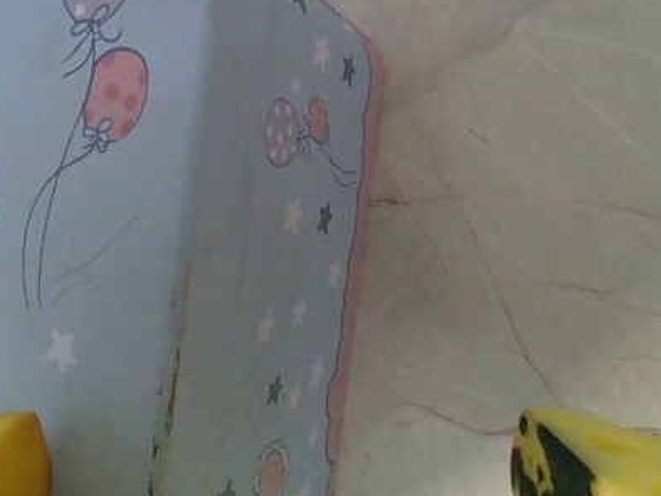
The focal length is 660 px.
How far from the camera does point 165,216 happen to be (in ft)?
0.273

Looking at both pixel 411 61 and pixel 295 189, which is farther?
pixel 411 61

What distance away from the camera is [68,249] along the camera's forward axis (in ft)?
0.293

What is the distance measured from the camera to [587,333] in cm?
13.6

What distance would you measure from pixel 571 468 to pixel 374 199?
0.082m

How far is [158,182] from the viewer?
8.4 cm

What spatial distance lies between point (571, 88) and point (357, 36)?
0.045m

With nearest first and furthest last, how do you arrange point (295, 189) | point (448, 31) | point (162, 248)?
point (162, 248), point (295, 189), point (448, 31)

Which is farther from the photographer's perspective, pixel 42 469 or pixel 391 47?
pixel 391 47

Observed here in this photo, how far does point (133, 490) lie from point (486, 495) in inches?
3.33

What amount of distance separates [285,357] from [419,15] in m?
0.083

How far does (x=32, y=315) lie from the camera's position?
0.092 meters

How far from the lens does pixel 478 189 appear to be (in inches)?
5.66

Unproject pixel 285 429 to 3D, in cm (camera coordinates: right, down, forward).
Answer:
(-0.8, 3.2, 12.1)

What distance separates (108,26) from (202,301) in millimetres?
40

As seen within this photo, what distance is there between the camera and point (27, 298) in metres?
0.092

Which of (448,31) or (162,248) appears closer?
(162,248)

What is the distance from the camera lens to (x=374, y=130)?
147mm

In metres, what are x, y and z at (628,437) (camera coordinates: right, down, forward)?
(0.036, 0.023, 0.085)

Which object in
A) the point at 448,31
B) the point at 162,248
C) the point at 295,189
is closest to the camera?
the point at 162,248

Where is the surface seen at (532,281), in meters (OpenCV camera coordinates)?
(0.041, 0.007, 0.140)

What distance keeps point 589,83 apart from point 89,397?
111mm

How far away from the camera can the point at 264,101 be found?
98 mm
